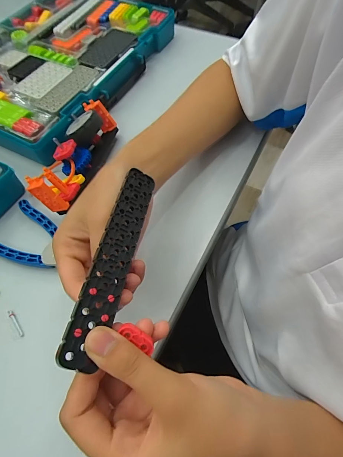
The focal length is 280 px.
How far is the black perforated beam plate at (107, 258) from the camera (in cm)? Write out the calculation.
Opposite edges: (141, 171), (73, 370)
Real size: about 14.7 cm
Size in the image = sqrt((141 - 73)^2 + (370 - 171)^2) = 210 px
Depth = focal length * real size / size in the image = 280 * 14.7 / 210 = 19.6 cm
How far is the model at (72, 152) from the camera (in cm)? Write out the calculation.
Opposite edges: (109, 113), (40, 202)
Real size: about 13.5 cm
Size in the image = sqrt((109 - 40)^2 + (202 - 113)^2) = 113 px
Depth = focal length * real size / size in the image = 280 * 13.5 / 113 = 33.5 cm
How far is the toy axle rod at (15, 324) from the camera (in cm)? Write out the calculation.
Opposite edges: (9, 310), (23, 337)
Real size: about 2.9 cm
Size in the image = sqrt((23 - 9)^2 + (337 - 310)^2) = 30 px
Depth = focal length * real size / size in the image = 280 * 2.9 / 30 = 27.1 cm
